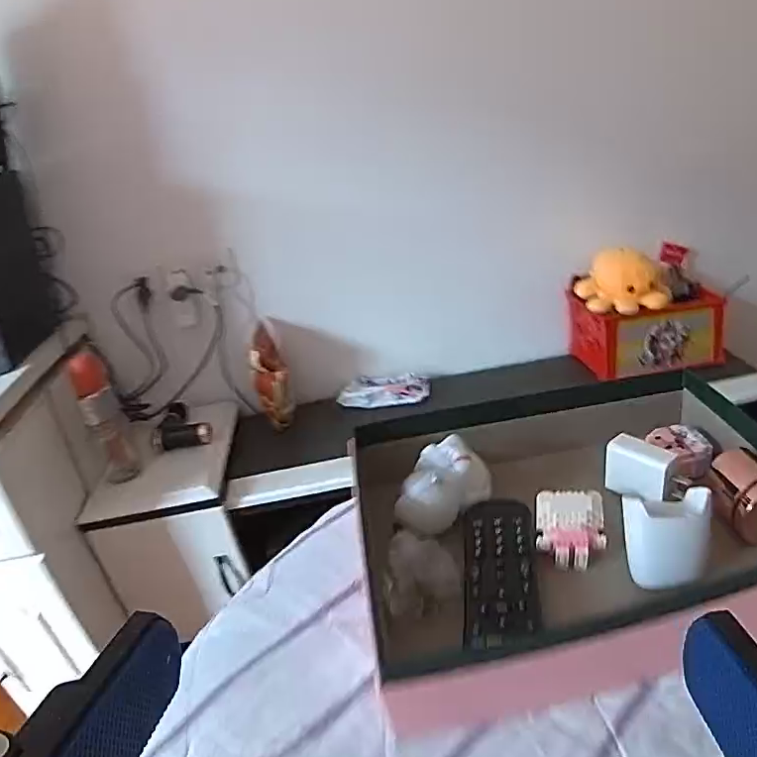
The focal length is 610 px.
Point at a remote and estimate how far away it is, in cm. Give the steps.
Position in the image: (498, 528)
Opposite edges: (465, 574), (534, 572)
Span in the image = sqrt((534 - 465)**2 + (574 - 572)**2) = 69 px
Real span ~ 4.1 cm
Depth = focal length * real span / span in the image = 610 * 4.1 / 69 = 36.2 cm
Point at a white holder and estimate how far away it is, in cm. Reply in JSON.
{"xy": [664, 537], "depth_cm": 32.0}
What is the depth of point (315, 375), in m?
1.385
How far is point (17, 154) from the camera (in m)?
1.008
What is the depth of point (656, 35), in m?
1.133
